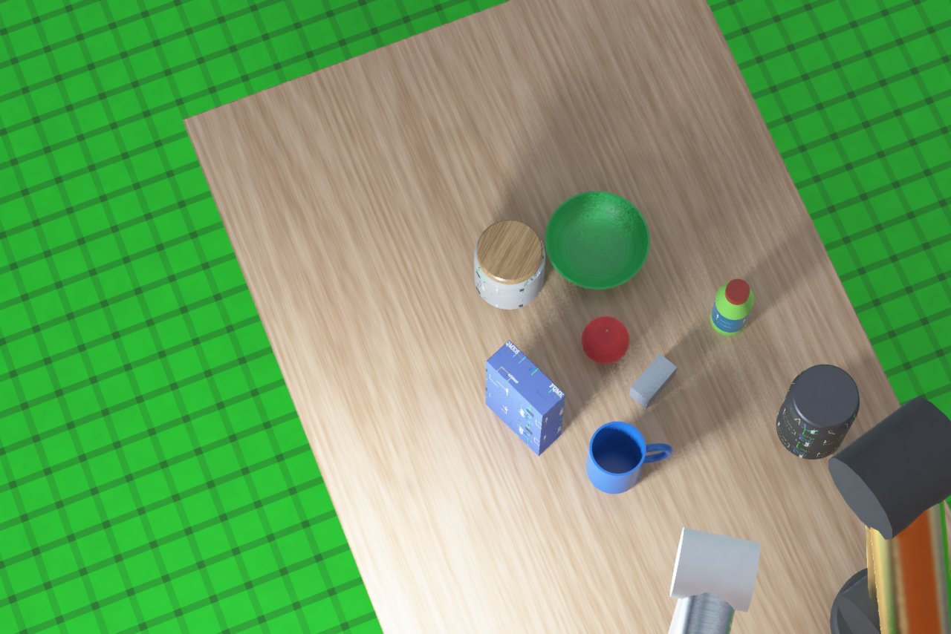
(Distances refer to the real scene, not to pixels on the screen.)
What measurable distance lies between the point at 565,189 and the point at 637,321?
0.664ft

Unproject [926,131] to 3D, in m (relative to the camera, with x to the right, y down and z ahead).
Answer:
(0.751, -0.310, 3.845)

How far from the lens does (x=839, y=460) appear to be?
7.843 feet

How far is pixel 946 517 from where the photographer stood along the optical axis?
287.7 cm

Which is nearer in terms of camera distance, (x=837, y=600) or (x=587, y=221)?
(x=837, y=600)

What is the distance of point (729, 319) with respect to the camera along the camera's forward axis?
289.2 cm

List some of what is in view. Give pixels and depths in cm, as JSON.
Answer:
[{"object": "bowl", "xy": [597, 240], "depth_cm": 299.0}, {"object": "block", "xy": [652, 381], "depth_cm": 289.5}]

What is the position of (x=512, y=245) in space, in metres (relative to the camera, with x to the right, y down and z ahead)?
(0.046, -0.090, 2.881)

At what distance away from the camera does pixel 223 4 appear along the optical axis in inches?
154.40

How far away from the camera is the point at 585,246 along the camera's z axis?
2.988 metres

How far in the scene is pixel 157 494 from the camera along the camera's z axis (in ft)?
11.976

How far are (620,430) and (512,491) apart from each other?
0.518 feet

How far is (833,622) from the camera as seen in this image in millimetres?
2803

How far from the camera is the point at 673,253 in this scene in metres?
2.988

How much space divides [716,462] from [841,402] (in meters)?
0.200

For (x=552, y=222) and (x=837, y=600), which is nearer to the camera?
(x=837, y=600)

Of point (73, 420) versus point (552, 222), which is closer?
point (552, 222)

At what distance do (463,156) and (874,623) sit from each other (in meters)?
0.828
